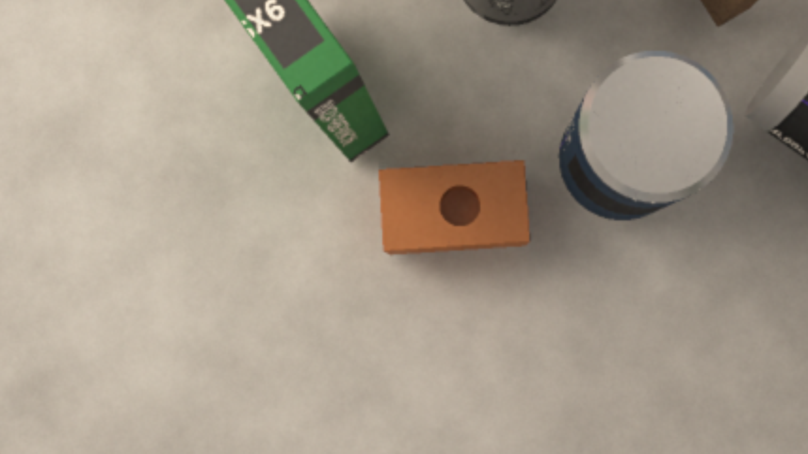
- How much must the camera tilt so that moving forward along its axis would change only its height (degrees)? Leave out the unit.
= 6
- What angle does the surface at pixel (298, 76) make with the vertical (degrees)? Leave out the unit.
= 90
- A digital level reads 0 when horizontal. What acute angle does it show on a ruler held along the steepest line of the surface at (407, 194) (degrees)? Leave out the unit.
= 0
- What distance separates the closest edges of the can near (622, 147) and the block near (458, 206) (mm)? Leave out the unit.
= 23
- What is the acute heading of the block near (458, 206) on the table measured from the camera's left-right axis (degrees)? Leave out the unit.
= 3
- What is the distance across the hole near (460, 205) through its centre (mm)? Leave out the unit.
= 23
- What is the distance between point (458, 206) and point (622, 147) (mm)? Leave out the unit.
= 118
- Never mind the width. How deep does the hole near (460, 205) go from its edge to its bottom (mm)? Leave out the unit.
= 18
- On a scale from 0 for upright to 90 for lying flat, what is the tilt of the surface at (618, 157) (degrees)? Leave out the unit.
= 90
